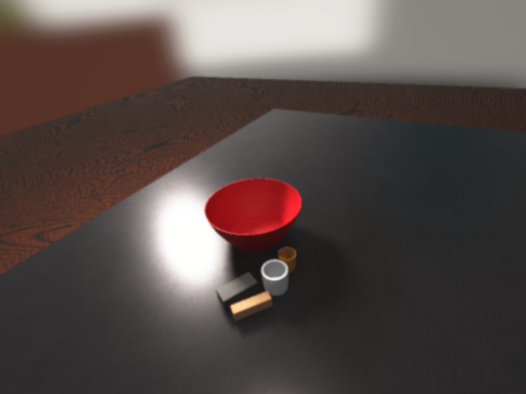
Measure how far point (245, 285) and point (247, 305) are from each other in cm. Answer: 3.6
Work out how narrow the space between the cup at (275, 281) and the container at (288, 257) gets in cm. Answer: 1.2
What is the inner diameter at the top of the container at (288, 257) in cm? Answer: 3.0
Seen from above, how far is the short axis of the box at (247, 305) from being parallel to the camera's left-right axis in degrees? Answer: 71
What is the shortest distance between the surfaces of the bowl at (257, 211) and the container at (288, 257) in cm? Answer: 2.0
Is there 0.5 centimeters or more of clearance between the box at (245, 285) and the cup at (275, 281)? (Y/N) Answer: Y
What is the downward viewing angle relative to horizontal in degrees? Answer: 33
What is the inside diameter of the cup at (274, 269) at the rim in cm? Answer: 3.9
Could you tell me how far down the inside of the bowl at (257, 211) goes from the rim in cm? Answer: 8.0
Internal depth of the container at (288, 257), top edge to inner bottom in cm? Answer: 3.1
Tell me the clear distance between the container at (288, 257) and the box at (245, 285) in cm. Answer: 5.9
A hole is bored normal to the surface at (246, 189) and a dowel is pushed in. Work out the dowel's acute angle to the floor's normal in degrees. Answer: 68
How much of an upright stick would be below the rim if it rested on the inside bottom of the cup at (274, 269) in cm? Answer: 4.0
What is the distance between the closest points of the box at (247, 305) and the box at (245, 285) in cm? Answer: 1.0
